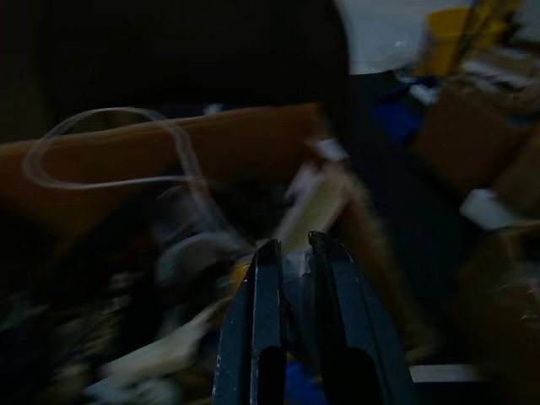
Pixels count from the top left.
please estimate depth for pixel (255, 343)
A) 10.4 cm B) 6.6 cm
B) 6.6 cm

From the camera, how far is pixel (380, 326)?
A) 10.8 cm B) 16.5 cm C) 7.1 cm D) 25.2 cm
C) 7.1 cm

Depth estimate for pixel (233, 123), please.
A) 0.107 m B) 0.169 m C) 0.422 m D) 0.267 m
C) 0.422 m

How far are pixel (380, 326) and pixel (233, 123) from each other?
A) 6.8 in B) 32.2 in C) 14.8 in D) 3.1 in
C) 14.8 in

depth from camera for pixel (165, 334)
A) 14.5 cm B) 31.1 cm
B) 31.1 cm

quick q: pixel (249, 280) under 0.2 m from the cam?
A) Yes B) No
A) Yes

